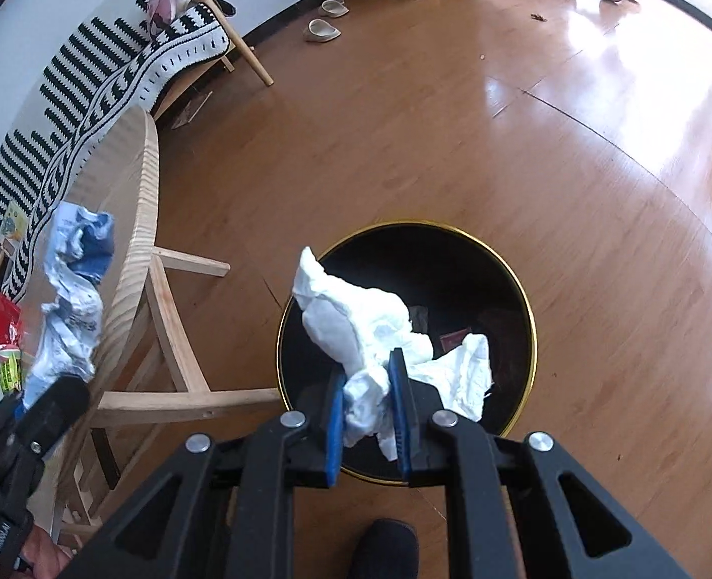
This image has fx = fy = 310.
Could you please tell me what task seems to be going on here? The gripper seems to be putting crumpled white tissue into a bin.
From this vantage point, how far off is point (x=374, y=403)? about 9.6 cm
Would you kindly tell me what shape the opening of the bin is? The opening of the bin is round.
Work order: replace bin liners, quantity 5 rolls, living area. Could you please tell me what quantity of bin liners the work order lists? 5 rolls
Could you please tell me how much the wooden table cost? I'm sorry, but I can't tell the table's price from a photo.
